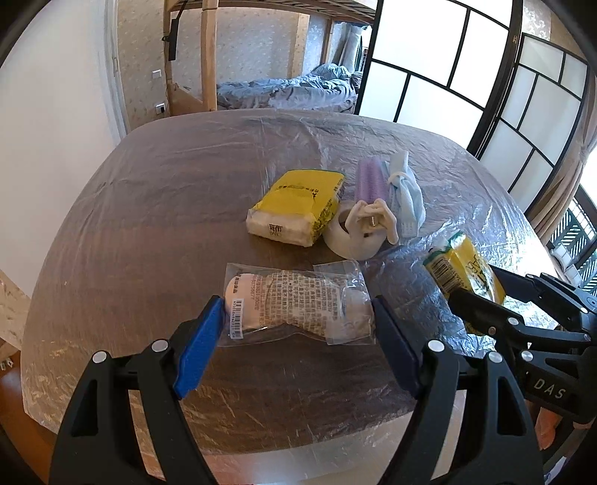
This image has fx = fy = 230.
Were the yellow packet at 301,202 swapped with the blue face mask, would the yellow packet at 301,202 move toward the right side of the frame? yes
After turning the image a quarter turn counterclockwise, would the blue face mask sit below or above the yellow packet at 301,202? above
